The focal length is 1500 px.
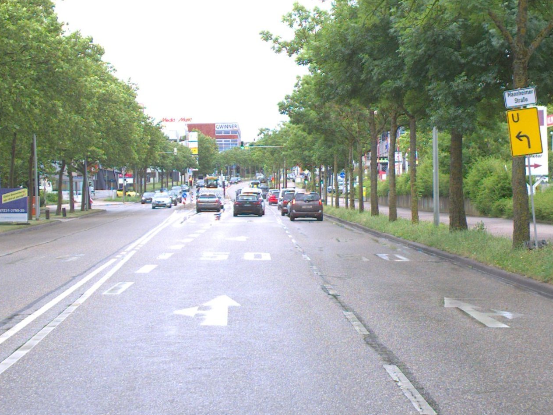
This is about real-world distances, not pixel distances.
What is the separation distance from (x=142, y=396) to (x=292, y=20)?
5736 centimetres

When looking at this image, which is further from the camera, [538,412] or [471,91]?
[471,91]

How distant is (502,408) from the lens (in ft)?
35.5

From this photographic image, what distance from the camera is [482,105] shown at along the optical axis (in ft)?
122

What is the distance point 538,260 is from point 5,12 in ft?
92.1

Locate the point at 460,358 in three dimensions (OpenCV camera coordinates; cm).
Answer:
(173, 141, 1409)

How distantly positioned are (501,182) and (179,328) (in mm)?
55501

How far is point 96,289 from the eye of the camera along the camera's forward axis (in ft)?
77.1

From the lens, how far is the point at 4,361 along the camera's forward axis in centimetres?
1341

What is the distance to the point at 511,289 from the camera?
79.9 feet

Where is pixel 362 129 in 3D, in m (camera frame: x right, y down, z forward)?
(4.37, -3.93, 76.01)

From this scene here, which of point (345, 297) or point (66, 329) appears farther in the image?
point (345, 297)

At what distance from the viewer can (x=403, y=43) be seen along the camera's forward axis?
40.5 m

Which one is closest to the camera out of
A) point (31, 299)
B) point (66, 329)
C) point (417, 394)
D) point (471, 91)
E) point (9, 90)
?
point (417, 394)

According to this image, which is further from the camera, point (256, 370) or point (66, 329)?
point (66, 329)

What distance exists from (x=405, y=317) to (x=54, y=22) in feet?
124

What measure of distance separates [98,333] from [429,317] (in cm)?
455

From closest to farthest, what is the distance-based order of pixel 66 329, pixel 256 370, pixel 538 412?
pixel 538 412 → pixel 256 370 → pixel 66 329

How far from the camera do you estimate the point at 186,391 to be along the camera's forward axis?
11.7m

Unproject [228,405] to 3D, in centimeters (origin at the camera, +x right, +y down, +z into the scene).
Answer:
(-35, 142, 1081)

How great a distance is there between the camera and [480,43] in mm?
39035

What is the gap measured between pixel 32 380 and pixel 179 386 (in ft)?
4.09

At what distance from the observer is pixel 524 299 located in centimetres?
2211
